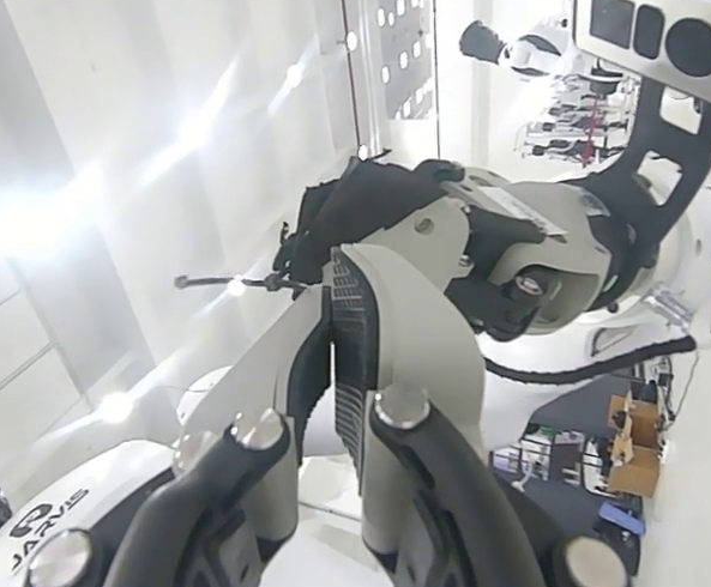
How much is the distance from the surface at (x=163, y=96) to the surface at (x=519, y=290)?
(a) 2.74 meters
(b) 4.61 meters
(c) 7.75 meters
b
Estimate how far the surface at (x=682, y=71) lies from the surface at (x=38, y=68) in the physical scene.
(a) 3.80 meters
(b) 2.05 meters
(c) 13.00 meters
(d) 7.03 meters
a
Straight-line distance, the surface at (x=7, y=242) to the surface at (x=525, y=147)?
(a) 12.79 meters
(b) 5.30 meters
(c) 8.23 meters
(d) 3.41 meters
b
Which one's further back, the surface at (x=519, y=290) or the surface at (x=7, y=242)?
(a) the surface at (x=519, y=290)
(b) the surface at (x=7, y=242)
b
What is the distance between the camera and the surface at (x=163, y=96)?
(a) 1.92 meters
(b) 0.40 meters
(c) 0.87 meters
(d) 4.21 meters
d
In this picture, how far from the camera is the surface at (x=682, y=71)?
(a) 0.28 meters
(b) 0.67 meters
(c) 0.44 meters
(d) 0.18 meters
d
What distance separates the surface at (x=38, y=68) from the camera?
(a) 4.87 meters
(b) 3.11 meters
b
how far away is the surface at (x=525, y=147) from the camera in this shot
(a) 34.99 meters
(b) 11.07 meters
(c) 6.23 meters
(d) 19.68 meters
c
